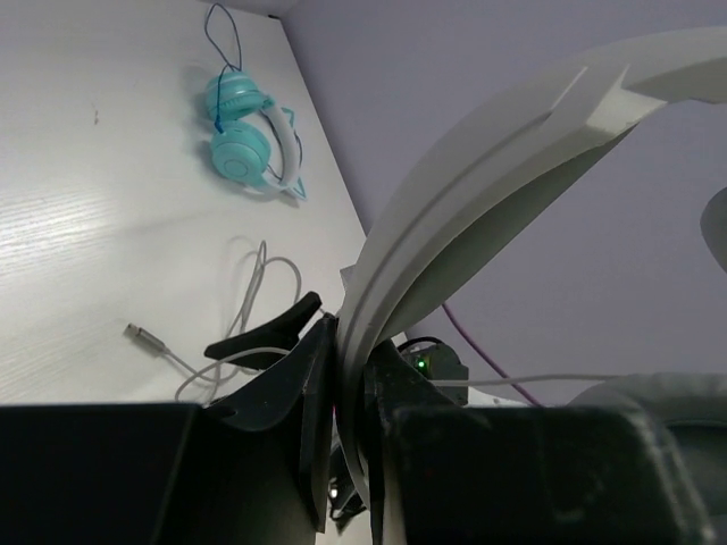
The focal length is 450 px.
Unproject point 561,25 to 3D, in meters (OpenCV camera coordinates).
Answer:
(0.294, -0.383, 0.664)

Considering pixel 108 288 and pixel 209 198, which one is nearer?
pixel 108 288

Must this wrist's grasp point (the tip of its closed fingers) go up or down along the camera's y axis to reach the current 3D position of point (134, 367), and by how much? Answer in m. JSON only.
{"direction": "down", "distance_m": 0.082}

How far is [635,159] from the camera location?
665 mm

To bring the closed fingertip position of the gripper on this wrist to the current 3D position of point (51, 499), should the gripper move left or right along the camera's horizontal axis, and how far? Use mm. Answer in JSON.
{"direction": "left", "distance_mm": 16}

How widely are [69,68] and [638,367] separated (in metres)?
0.94

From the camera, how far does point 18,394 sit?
1.319 ft

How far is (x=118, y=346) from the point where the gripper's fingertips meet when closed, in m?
0.43

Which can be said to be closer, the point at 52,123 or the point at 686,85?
the point at 686,85

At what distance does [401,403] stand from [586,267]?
0.76 metres

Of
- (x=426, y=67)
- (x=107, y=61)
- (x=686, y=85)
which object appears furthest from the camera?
(x=426, y=67)

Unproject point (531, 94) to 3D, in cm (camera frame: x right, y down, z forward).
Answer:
(3.4, -3.8, 9.1)

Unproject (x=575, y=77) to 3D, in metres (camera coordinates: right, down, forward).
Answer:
(0.042, -0.040, 0.088)

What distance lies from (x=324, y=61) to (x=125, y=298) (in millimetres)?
613

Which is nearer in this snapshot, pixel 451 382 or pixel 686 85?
pixel 686 85

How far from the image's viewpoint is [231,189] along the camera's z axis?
26.34 inches

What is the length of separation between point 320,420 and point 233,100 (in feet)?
2.07

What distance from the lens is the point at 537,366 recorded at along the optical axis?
84.5cm

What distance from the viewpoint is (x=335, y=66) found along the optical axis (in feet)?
2.83

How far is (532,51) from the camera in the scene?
2.277 ft

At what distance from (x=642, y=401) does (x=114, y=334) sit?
0.49 meters

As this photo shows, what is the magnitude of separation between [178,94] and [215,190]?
0.472 feet

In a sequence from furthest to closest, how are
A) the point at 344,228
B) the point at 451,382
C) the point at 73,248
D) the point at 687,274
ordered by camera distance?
the point at 344,228 > the point at 687,274 > the point at 73,248 > the point at 451,382

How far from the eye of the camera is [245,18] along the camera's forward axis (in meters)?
0.79

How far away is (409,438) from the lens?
33 millimetres

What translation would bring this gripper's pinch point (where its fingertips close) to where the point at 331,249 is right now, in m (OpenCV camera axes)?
(-0.061, -0.071, 0.679)

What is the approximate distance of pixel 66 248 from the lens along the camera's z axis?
464mm
